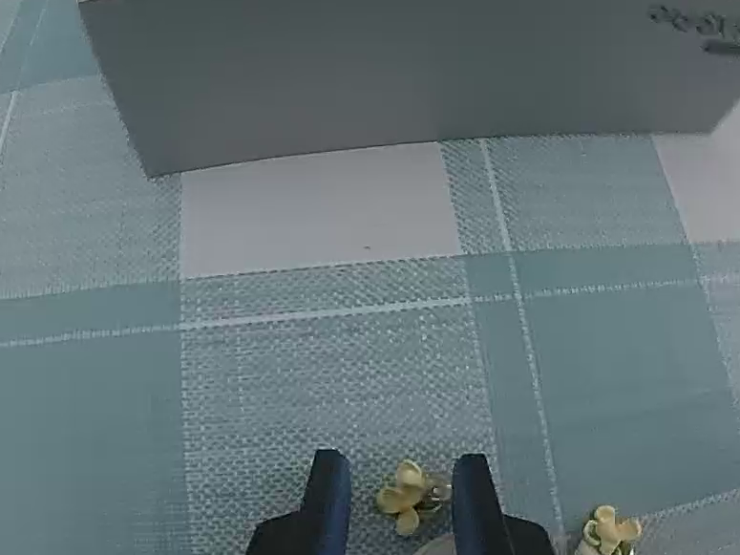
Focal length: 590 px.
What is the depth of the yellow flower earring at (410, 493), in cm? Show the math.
Actual size ~ 1.3 cm
Opposite edges: (387, 518), (429, 474)
Size in pixels = sqrt((429 - 387)**2 + (518 - 474)**2) = 61 px
Depth = focal length * actual size / size in pixels = 590 * 1.3 / 61 = 12.6 cm
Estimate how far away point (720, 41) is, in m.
0.126
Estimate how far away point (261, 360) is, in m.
0.132
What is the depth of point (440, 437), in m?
0.131
